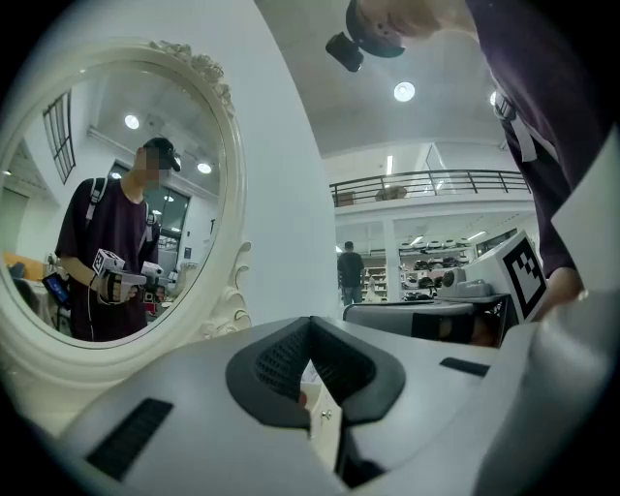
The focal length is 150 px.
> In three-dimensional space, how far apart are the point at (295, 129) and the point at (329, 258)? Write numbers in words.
One hundred four centimetres
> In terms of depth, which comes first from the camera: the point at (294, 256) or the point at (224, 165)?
The point at (224, 165)
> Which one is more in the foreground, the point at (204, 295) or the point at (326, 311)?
The point at (204, 295)
